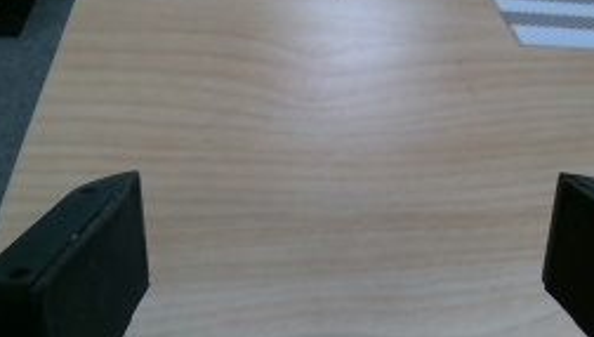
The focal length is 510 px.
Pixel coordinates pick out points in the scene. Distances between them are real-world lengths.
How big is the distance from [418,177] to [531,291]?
4.6 cm

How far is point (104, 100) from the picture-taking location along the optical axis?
16.8cm

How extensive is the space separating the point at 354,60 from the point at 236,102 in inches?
2.06

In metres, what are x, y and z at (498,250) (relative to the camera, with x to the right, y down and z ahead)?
(0.058, 0.024, 0.145)

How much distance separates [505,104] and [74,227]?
162 millimetres

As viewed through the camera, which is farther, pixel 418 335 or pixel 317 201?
pixel 317 201

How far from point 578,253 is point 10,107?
104.0cm

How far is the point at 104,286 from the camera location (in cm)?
7.9

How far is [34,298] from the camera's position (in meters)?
0.063

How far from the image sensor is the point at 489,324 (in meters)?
0.130

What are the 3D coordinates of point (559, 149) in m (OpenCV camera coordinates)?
(0.091, -0.007, 0.176)

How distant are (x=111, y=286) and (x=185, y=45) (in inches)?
5.02

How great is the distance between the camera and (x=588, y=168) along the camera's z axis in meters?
0.172

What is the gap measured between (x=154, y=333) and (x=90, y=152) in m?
0.062

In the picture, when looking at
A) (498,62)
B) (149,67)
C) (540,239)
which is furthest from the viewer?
(498,62)

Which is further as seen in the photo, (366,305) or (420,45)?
(420,45)

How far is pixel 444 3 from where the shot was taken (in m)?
0.234

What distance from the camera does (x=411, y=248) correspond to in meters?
0.142

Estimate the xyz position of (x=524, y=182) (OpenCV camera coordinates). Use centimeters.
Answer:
(7.4, 0.5, 16.4)

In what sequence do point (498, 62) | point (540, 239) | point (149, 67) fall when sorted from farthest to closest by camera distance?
point (498, 62), point (149, 67), point (540, 239)

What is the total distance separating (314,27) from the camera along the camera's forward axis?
8.24 inches

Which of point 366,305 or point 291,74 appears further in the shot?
point 291,74

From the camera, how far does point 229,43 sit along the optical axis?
19.5 cm
